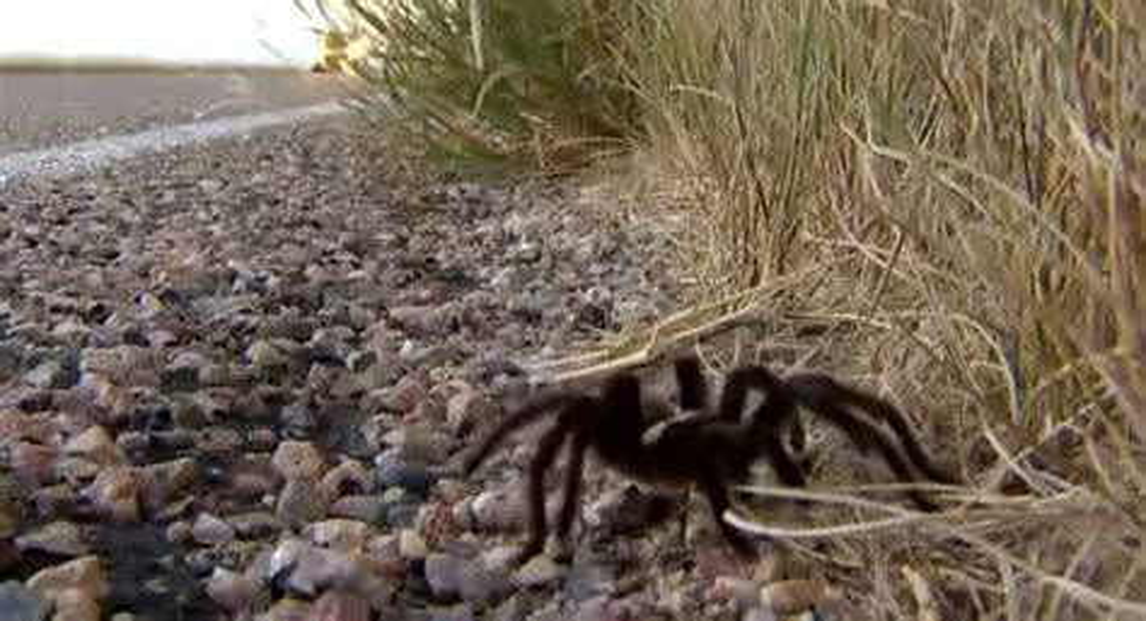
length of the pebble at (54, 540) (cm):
1.4
